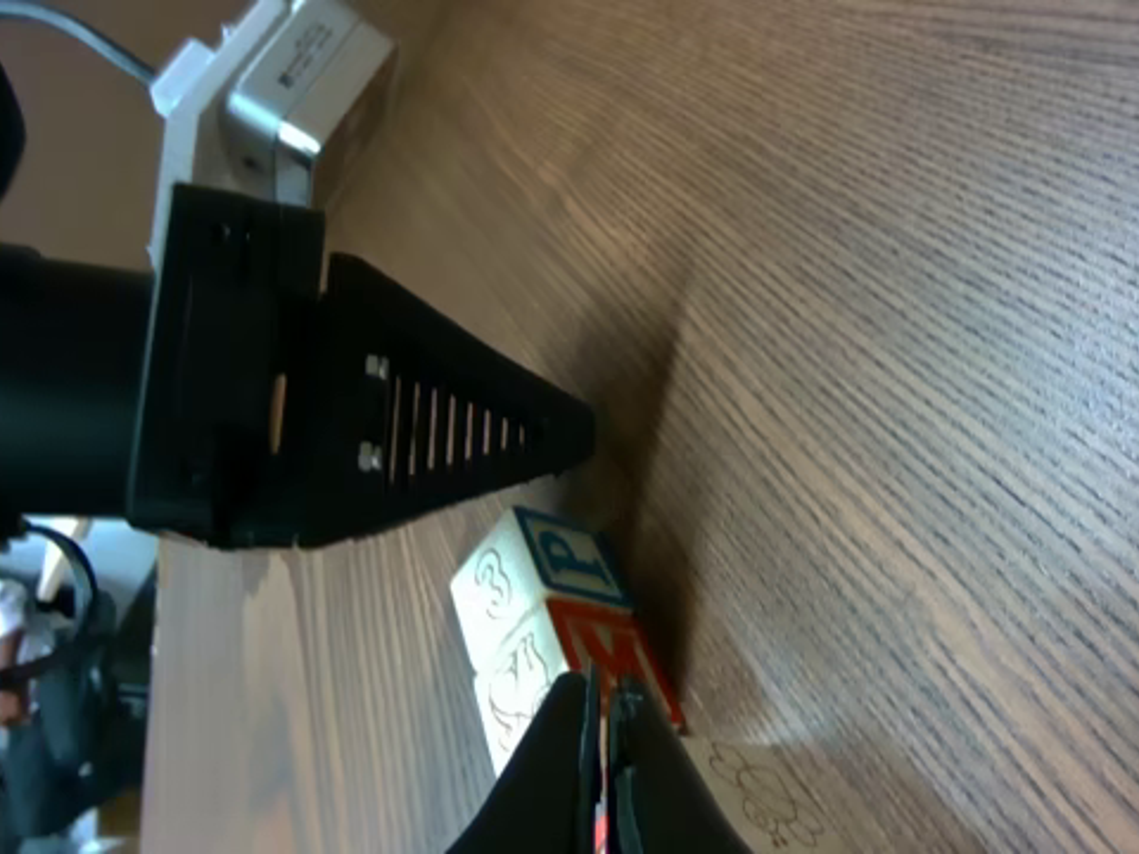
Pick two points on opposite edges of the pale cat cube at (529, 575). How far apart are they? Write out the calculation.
True size ≈ 3.9 cm
Endpoints: (457, 605), (602, 546)
Size in pixels = √((602 - 457)² + (605 - 546)²) = 157 px
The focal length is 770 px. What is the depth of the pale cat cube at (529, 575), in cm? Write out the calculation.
Depth = focal length × true size / size in pixels = 770 × 3.9 / 157 = 19.1 cm
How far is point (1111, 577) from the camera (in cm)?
11.7
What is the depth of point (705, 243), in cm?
21.4
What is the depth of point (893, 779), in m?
0.13
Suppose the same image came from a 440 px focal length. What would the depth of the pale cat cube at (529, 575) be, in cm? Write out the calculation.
Depth = focal length × true size / size in pixels = 440 × 3.9 / 157 = 10.9 cm
